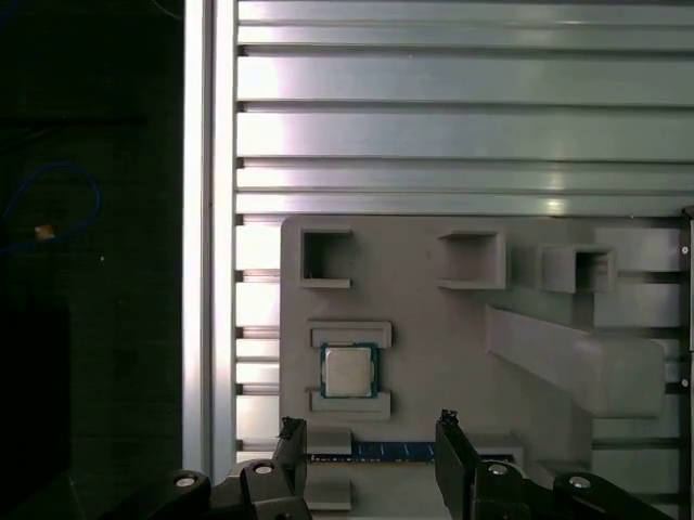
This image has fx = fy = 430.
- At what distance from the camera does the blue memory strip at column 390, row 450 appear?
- 28.5 cm
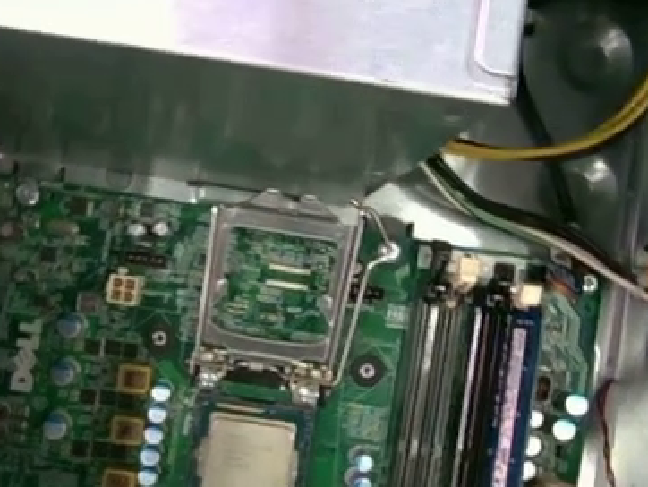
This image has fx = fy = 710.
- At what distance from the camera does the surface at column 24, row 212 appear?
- 24.7 cm
